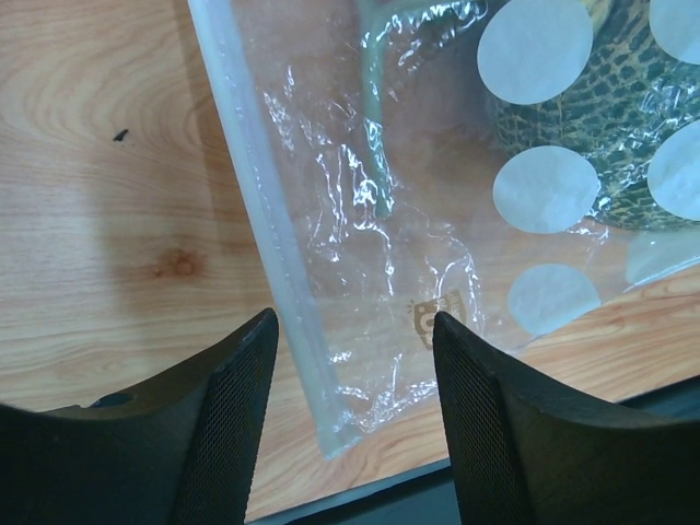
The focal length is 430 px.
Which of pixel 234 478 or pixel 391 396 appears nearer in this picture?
pixel 234 478

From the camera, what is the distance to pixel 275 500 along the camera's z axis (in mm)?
186

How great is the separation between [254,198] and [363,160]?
0.047 metres

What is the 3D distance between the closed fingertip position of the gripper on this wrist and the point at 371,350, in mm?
46

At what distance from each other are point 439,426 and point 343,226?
4.64 inches

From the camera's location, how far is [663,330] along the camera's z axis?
290 millimetres

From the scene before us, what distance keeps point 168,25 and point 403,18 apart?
0.279ft

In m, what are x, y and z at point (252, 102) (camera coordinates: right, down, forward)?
(-0.038, -0.058, 0.152)

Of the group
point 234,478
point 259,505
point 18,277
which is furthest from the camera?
point 259,505

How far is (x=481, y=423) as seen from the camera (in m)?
0.091

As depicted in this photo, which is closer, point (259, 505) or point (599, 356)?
point (259, 505)

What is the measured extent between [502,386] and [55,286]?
13.8 cm

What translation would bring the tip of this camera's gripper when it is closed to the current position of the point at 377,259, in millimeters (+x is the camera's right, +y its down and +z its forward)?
(10, -23, 34)

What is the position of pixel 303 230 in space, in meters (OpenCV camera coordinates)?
(-0.021, -0.014, 0.168)

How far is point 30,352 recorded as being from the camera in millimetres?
137

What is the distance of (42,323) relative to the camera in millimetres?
137

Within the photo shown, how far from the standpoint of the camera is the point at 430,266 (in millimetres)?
195

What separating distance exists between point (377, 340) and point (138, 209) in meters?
0.109

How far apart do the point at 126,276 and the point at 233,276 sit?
0.036 m

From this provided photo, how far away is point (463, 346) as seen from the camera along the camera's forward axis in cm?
11.1

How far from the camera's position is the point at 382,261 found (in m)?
0.184

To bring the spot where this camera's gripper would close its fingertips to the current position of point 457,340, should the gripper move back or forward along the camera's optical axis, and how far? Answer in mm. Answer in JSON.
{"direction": "back", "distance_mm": 33}

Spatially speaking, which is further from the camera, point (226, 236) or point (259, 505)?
point (259, 505)

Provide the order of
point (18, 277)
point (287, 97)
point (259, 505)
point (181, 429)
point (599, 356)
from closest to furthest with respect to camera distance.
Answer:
point (181, 429) < point (18, 277) < point (287, 97) < point (259, 505) < point (599, 356)

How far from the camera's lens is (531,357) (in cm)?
23.8

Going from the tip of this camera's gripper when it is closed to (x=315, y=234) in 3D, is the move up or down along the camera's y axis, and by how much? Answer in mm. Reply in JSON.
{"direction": "up", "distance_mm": 33}

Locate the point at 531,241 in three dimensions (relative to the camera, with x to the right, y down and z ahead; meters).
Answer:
(0.087, -0.012, 0.214)
